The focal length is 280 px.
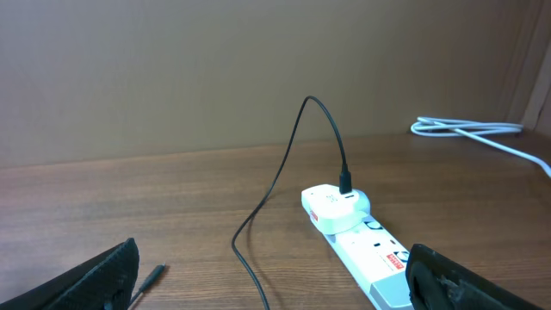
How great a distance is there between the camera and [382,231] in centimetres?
32.6

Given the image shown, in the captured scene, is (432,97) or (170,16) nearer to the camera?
(170,16)

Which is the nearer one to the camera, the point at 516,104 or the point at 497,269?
the point at 497,269

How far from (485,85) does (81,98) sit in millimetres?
856

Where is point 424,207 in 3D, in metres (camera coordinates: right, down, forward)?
(0.212, 0.074, 0.389)

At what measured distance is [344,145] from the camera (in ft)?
1.963

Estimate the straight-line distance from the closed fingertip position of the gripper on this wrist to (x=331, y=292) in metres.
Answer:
0.225

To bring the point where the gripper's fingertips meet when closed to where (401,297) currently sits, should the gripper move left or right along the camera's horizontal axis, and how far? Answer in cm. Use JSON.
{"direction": "right", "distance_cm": 11.5}

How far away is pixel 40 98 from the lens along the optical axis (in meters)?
0.586

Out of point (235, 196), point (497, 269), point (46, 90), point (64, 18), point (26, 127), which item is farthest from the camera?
point (26, 127)

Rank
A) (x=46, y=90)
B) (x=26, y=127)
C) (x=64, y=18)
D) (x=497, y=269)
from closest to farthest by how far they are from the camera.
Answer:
(x=497, y=269) < (x=64, y=18) < (x=46, y=90) < (x=26, y=127)

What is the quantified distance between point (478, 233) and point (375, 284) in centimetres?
17.3

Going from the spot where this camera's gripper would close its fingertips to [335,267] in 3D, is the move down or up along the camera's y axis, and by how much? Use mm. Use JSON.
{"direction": "down", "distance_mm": 92}

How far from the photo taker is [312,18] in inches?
20.62

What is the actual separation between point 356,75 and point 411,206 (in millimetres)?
297

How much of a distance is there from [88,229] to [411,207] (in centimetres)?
47.4

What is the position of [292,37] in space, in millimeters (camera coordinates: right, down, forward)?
(38, -225, 538)

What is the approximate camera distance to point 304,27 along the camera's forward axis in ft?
1.741

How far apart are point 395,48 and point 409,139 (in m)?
0.189

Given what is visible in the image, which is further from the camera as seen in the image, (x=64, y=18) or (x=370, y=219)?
(x=64, y=18)

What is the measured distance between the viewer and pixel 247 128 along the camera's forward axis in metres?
0.624

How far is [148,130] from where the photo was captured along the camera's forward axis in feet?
2.044

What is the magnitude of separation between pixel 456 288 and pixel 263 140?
22.63 inches

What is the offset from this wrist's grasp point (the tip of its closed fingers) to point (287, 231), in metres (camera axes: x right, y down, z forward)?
(0.020, 0.068, 0.278)

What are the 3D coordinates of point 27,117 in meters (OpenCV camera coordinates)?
(-0.536, -0.080, 0.605)

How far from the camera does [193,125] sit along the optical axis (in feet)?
2.031

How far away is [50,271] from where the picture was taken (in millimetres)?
348
